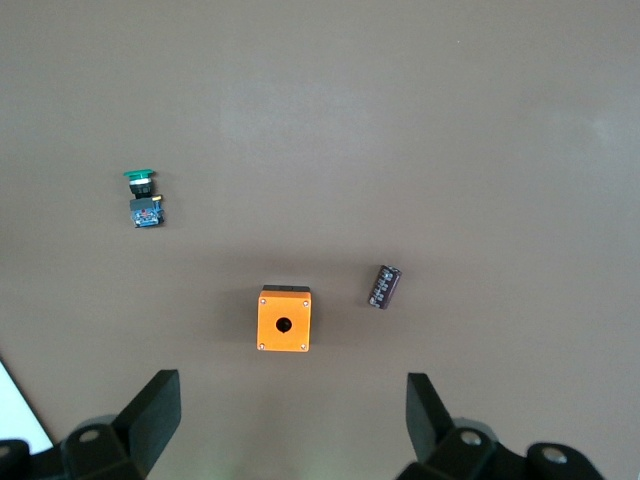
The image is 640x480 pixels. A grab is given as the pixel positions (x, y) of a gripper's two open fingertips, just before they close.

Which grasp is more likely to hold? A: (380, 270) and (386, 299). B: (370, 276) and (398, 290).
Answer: B

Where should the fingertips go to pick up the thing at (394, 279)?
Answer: [[369, 279], [397, 290]]

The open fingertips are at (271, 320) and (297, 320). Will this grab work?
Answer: No

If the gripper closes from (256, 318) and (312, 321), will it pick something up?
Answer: Yes

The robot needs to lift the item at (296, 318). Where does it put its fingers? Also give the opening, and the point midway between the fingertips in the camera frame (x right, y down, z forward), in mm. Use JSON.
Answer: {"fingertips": [[253, 315], [315, 317]], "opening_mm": 90, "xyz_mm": [-55, 110, 568]}

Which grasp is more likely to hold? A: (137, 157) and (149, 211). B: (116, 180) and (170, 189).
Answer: B

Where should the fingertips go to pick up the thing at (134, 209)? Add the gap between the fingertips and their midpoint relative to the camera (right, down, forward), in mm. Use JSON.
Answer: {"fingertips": [[127, 200], [169, 194]], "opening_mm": 60, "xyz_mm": [-249, -63, 552]}

